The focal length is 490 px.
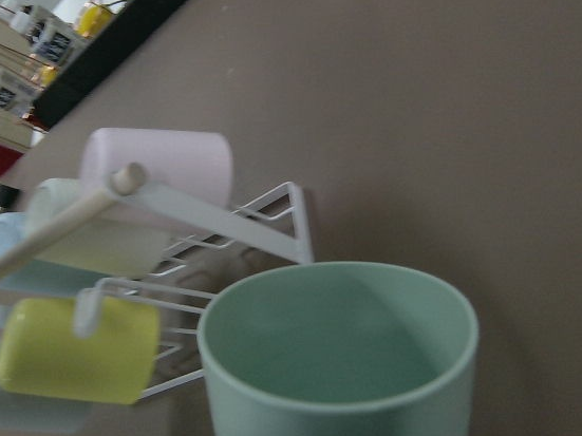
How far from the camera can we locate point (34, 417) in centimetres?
34.8

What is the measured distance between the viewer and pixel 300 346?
183mm

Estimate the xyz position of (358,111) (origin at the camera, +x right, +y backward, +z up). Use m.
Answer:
(0.055, -0.400, 0.087)

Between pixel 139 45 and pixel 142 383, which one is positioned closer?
pixel 142 383

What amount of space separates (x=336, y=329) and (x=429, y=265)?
15.7cm

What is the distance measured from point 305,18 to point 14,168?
2.064 ft

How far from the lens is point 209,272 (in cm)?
45.9

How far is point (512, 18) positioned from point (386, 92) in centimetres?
10.2

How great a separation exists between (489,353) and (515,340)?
0.017 metres

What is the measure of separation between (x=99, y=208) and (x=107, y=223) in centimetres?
7.4

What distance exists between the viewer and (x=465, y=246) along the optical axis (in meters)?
0.309

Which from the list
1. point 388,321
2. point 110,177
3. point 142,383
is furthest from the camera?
point 142,383

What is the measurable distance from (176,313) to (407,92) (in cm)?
28.9

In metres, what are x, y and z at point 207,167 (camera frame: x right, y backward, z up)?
(-0.055, -0.328, 0.034)

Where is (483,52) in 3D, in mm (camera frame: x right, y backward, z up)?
(136, -342, 117)

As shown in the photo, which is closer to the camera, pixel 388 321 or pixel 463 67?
pixel 388 321

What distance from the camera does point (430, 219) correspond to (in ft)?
1.085

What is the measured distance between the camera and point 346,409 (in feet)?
0.410

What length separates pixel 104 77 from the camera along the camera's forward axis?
2.419 feet

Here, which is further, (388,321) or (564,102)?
(564,102)

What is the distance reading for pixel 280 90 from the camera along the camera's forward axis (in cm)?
47.2

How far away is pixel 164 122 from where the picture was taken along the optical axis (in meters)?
0.588

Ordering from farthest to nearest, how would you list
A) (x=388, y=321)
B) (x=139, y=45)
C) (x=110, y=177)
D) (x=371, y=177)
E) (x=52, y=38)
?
(x=52, y=38) > (x=139, y=45) > (x=371, y=177) > (x=110, y=177) > (x=388, y=321)
